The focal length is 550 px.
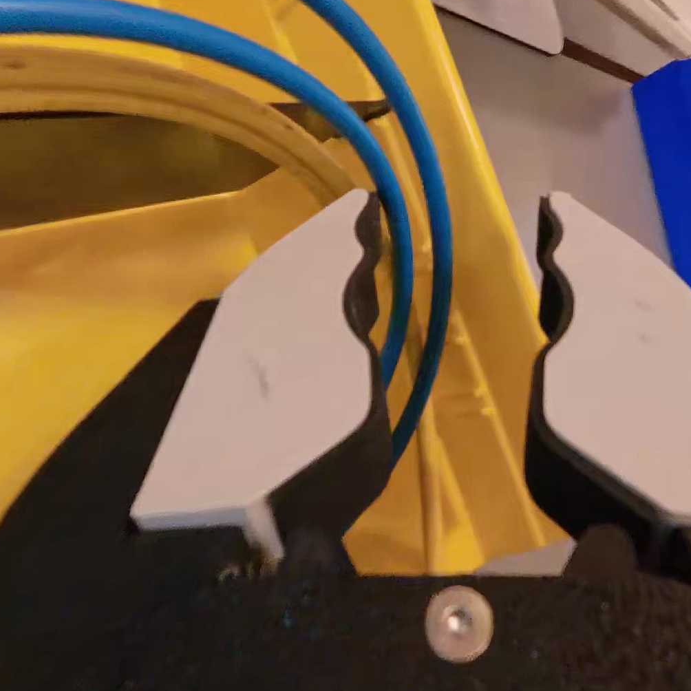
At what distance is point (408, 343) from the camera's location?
168 mm

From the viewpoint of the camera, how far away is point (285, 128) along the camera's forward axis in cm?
11.7

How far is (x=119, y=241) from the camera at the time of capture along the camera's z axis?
0.19 metres

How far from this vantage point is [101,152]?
14.2 cm

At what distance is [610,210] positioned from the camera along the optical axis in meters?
0.41

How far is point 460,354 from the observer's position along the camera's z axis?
16.4 centimetres

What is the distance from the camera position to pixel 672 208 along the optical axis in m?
0.47

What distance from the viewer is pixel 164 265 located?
19.4 cm
